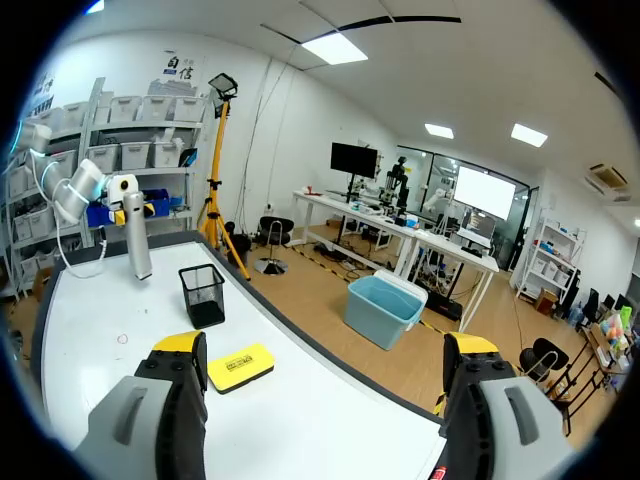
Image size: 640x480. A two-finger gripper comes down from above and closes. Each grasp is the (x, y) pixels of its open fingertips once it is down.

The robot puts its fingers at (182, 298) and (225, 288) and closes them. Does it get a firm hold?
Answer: Yes

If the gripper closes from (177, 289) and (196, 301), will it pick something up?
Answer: No

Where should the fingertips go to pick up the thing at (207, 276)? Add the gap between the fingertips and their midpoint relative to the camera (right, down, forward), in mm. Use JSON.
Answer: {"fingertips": [[181, 294], [225, 287]], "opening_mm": 90, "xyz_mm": [-229, 88, 343]}

